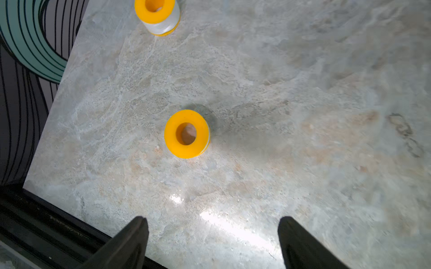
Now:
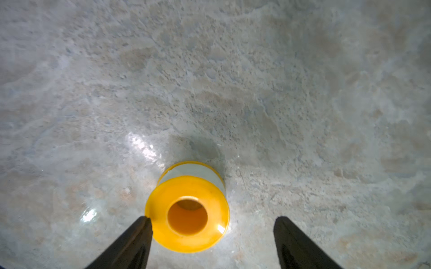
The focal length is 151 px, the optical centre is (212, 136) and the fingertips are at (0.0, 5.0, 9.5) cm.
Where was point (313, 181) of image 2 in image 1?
[254, 95]
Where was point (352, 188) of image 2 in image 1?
[282, 87]
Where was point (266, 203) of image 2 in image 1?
[235, 121]
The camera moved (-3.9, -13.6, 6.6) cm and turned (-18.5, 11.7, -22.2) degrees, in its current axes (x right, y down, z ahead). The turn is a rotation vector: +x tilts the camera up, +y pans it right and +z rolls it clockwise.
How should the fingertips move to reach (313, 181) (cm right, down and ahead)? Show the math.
Match in image 1: (254, 95)
Lens distortion: small
With the camera's turn undone = (254, 95) rotated by (18.5, -11.7, 22.2) degrees = (249, 56)
Parallax in y = 56 - 181 = -125 px
Pixels from centre = 56 - 136 = -80 px
Depth = (focal length × move down - pixels from centre × move ahead) / parallax = (151 × (-13.6) - (-80) × 6.6) / (-125) = (-2053.6 - (-528)) / (-125) = -1525.6 / (-125) = 12.2 cm
Right of the camera ≈ 8.1 cm
Down from the camera ≈ 3.4 cm
Offset = (right, down, depth) - fingertips = (8.1, 3.4, 12.2) - (0.0, 5.0, 9.5) = (8.1, -1.6, 2.7) cm
Between the fingers? no
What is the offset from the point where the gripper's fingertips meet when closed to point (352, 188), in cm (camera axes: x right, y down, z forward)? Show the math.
Match in image 1: (282, 87)
Lens distortion: small
With the camera's turn undone = (282, 87) rotated by (18.5, -11.7, 22.2) degrees = (278, 61)
Parallax in y = 61 - 188 = -127 px
Pixels from centre = 61 - 136 = -75 px
Depth = (focal length × move down - pixels from centre × move ahead) / parallax = (151 × (-13.6) - (-75) × 6.6) / (-127) = (-2053.6 - (-495)) / (-127) = -1558.6 / (-127) = 12.3 cm
Right of the camera ≈ 11.4 cm
Down from the camera ≈ 4.0 cm
Offset = (right, down, depth) - fingertips = (11.4, 4.0, 12.3) - (0.0, 5.0, 9.5) = (11.4, -1.0, 2.8) cm
Between the fingers? no
